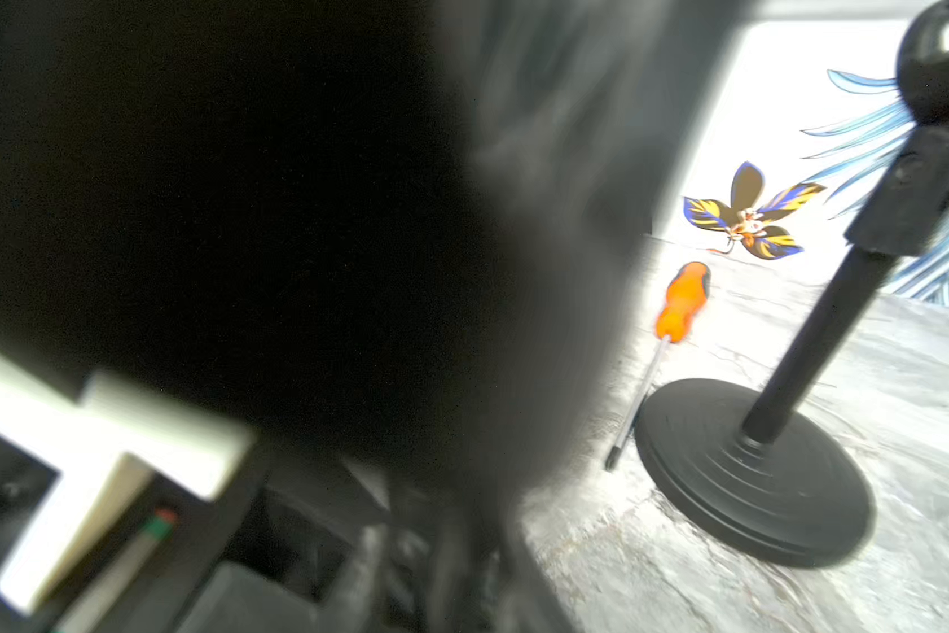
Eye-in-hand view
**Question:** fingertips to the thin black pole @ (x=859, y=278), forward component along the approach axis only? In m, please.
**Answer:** 0.091

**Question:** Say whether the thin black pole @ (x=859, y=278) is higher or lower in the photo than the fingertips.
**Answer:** higher

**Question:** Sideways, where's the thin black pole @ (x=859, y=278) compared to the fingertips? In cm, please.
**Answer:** right by 17.3

